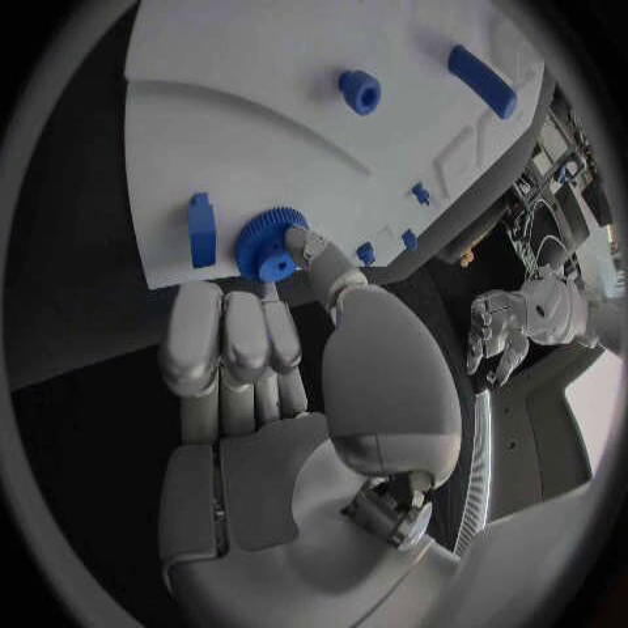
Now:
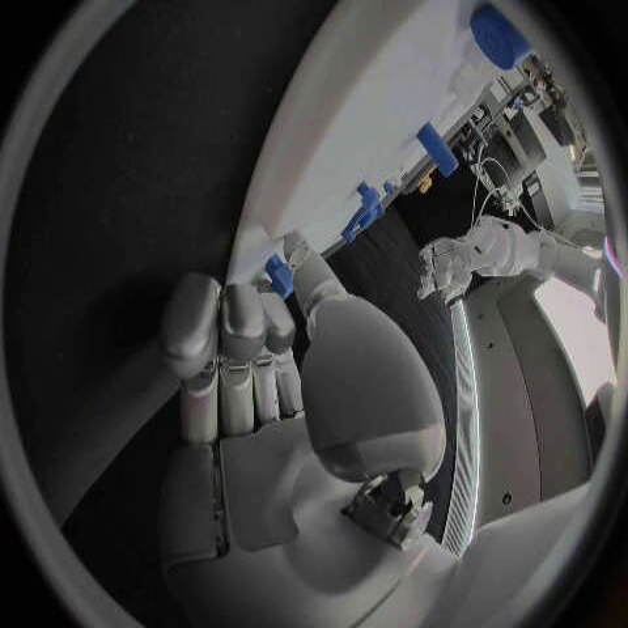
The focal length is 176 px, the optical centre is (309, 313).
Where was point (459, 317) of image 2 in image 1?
[484, 408]
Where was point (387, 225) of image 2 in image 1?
[423, 295]
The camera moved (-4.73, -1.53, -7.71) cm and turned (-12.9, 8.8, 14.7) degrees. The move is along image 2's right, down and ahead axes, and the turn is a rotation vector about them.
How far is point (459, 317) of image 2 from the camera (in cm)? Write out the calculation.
In image 1: (484, 408)
Lens distortion: too large to triangulate
Depth by eye ≈ 208.2 cm
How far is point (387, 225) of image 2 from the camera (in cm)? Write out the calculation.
In image 1: (423, 295)
Lens distortion: too large to triangulate
Depth by eye ≈ 184.0 cm
